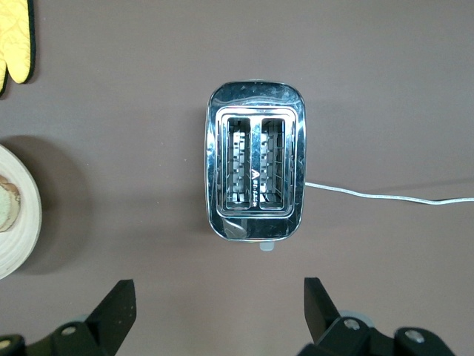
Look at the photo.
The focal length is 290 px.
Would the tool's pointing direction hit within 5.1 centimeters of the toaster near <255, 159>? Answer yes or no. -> no
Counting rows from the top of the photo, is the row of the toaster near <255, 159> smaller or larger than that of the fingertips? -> smaller
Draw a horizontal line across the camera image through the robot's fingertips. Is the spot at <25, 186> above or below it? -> above
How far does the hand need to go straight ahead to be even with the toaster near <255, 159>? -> 0.285 meters
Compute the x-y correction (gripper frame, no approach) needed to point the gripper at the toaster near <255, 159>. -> right 0.040 meters and up 0.058 meters
